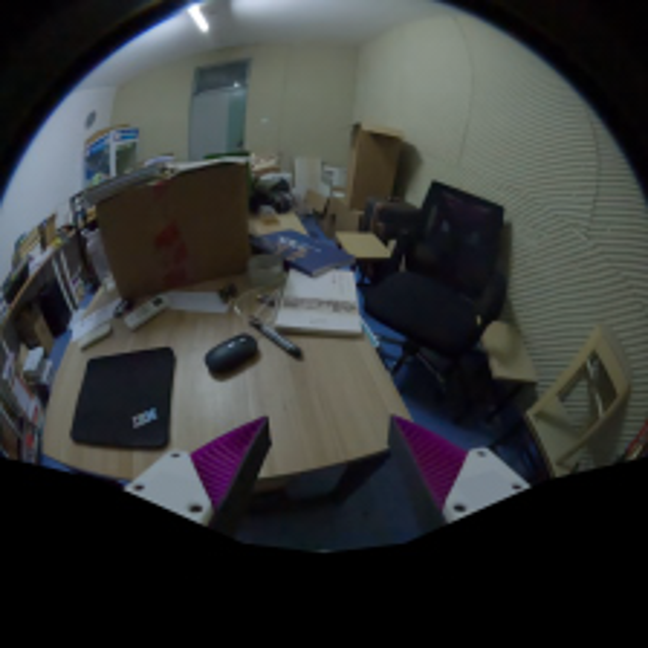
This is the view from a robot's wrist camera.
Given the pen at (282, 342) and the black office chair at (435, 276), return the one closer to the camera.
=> the pen
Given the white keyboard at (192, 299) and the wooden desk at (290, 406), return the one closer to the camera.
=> the wooden desk
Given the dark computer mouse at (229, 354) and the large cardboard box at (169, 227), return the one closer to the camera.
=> the dark computer mouse
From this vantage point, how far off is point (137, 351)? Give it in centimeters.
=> 42 centimeters
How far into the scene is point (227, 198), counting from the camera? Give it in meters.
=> 0.52 meters
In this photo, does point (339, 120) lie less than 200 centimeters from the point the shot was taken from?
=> no
